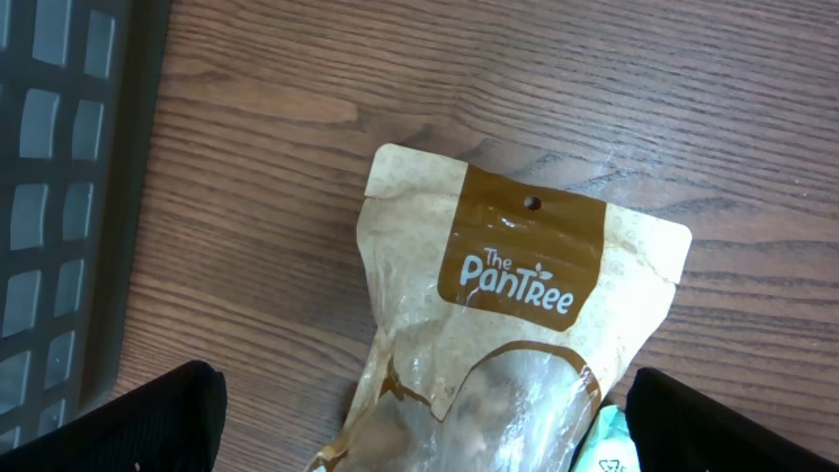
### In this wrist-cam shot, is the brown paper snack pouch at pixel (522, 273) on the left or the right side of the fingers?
Right.

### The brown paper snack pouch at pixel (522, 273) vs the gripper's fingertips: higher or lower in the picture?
Higher.

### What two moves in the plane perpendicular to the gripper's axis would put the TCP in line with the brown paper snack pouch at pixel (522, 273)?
4.4 centimeters right, 2.3 centimeters down.

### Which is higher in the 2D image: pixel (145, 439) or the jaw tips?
The jaw tips.

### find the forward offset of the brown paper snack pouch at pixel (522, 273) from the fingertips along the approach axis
~8.8 centimeters.

